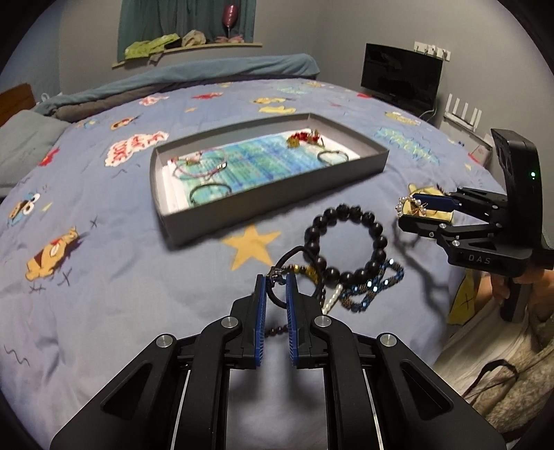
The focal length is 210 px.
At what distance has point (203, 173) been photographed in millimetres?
265

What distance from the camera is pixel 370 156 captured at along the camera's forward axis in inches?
9.32

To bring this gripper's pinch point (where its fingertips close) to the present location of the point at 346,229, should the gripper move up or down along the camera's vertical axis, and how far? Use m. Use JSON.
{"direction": "up", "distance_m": 0.034}

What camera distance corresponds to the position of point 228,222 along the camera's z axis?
0.191m

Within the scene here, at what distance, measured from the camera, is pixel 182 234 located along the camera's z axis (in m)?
0.172

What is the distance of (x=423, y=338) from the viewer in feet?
0.441

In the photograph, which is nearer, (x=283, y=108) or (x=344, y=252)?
(x=344, y=252)

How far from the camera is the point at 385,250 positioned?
0.636 feet

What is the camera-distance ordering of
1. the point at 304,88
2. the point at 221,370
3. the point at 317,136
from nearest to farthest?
the point at 221,370, the point at 317,136, the point at 304,88

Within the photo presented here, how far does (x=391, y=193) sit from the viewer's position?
0.240 metres

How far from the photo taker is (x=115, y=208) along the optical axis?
8.39 inches

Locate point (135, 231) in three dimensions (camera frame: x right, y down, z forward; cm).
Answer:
(-14.7, 0.3, 18.7)

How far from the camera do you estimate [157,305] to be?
13.8cm

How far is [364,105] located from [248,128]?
0.568 metres

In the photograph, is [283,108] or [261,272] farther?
[283,108]

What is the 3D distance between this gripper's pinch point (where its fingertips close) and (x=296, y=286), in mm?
28

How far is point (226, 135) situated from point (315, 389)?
1.147 feet

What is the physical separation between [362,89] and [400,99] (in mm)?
477

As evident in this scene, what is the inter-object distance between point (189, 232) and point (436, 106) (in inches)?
65.05

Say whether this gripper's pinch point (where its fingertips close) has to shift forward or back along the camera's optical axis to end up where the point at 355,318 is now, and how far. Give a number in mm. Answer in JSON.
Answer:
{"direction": "forward", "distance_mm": 22}

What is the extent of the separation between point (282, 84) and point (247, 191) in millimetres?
955

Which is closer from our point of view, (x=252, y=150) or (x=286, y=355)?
(x=286, y=355)

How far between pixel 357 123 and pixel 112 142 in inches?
24.15

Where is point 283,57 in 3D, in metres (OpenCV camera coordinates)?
(0.038, -1.090, 1.031)

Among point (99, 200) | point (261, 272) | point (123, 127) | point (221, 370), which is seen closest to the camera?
point (221, 370)

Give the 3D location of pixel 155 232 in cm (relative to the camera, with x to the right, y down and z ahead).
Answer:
(-12.2, 0.4, 18.9)

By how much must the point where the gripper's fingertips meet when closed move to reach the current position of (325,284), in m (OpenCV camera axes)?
(0.040, 0.012, 0.040)
